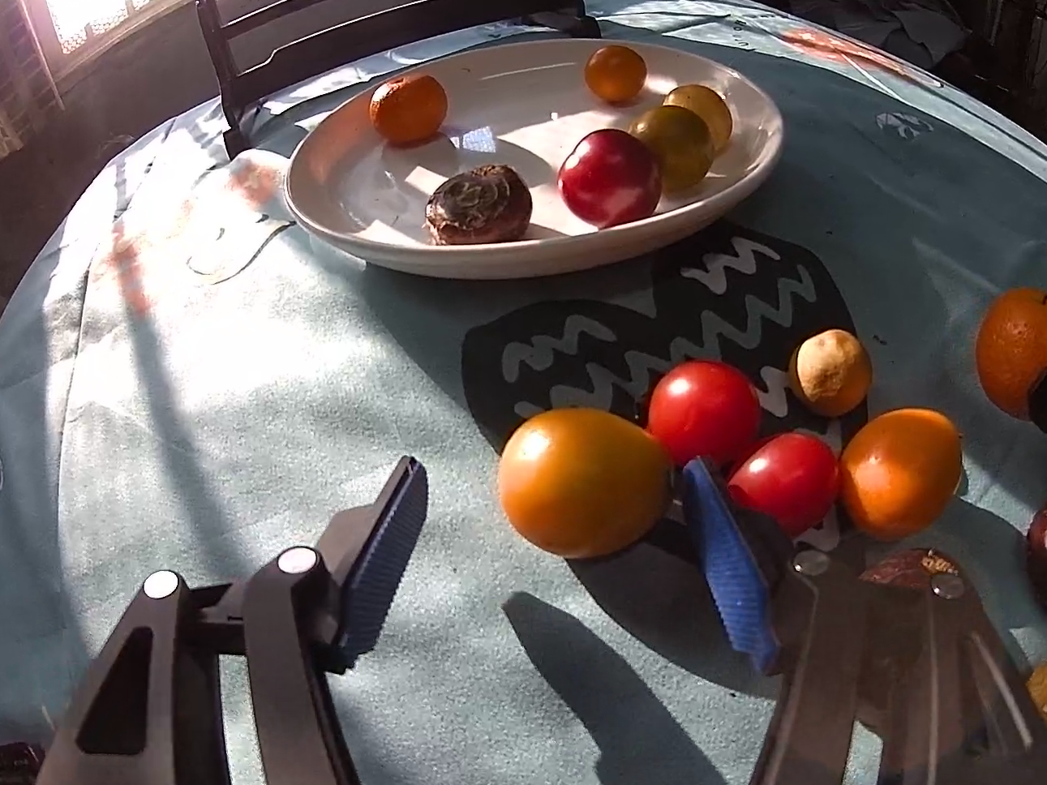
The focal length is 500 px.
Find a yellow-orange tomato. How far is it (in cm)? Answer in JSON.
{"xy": [582, 478], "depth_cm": 10.6}
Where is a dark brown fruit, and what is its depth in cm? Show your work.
Position in the image: (482, 207)
Endpoints: (426, 213), (531, 198)
Apparent size = √((531 - 426)² + (213 - 198)²) = 106 px
Physical size ≈ 4.2 cm
Depth = focal length × physical size / apparent size = 500 × 4.2 / 106 = 19.8 cm
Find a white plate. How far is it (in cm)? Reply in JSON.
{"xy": [523, 108], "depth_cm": 30.0}
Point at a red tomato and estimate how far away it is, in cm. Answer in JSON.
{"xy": [789, 481], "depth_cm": 10.9}
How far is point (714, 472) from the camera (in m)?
0.10
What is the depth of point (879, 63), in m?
0.35
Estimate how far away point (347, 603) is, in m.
0.07
